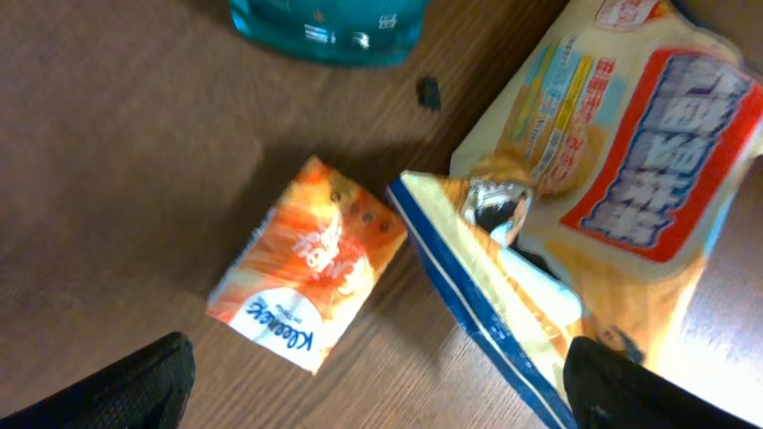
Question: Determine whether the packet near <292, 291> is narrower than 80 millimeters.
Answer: Yes.

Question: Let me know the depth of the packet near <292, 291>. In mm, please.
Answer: 142

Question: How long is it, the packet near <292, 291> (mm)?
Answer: 69

